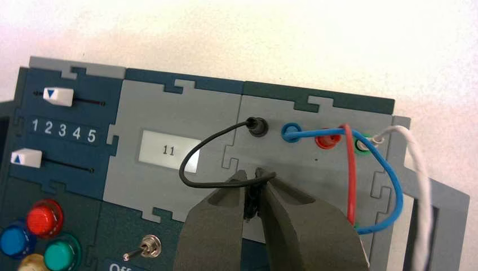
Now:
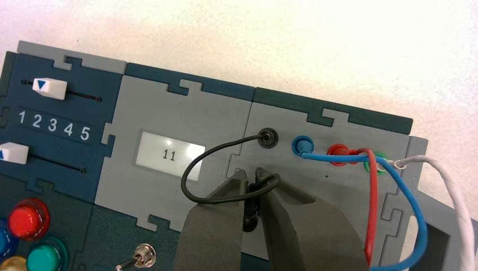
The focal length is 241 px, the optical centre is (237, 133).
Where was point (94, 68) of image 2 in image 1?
[97, 76]
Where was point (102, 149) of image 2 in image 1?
[108, 149]
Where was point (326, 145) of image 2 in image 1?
[313, 131]
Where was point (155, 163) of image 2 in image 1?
[157, 159]
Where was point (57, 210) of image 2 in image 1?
[69, 209]
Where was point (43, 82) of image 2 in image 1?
[52, 91]
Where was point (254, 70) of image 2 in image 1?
[248, 69]
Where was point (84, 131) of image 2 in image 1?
[90, 134]
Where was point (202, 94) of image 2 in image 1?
[195, 91]
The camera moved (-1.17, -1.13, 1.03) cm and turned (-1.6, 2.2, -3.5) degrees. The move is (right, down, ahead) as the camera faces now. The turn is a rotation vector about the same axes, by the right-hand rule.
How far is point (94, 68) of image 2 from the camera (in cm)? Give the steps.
Same point in image 1: (97, 76)
Lens distortion: small
Without the rotation = (97, 76) rotated by (1.6, -2.2, 3.5) degrees = (87, 58)
Parallax in y = 58 - 68 = -10 px
Pixels from centre = 58 - 133 = -75 px
Depth = (focal length * move down - pixels from centre * move ahead) / parallax = (241 * (-1.13) - (-75) * 1.03) / (-10) = (-272.33 - (-77.25)) / (-10) = -195.08 / (-10) = 19.5 cm
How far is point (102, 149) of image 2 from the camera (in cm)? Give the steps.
Same point in image 1: (108, 149)
Lens distortion: small
Without the rotation = (108, 149) rotated by (1.6, -2.2, 3.5) degrees = (95, 134)
Parallax in y = 134 - 149 = -15 px
Pixels from centre = 134 - 133 = 1 px
Depth = (focal length * move down - pixels from centre * move ahead) / parallax = (241 * (-1.13) - 1 * 1.03) / (-15) = (-272.33 - 1.03) / (-15) = -273.36 / (-15) = 18.2 cm
